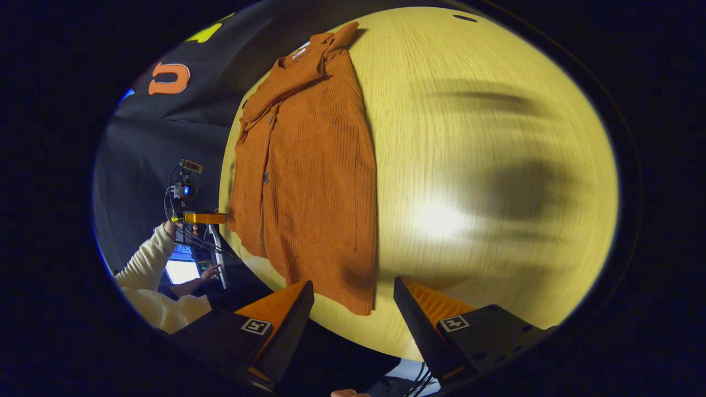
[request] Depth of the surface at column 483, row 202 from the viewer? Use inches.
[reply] approx. 4.3 in
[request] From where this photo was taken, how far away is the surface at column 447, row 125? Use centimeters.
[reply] approx. 12.5 cm
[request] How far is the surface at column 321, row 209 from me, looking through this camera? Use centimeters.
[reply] approx. 19.5 cm
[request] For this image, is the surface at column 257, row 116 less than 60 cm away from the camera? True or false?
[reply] true
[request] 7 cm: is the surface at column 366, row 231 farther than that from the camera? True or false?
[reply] true
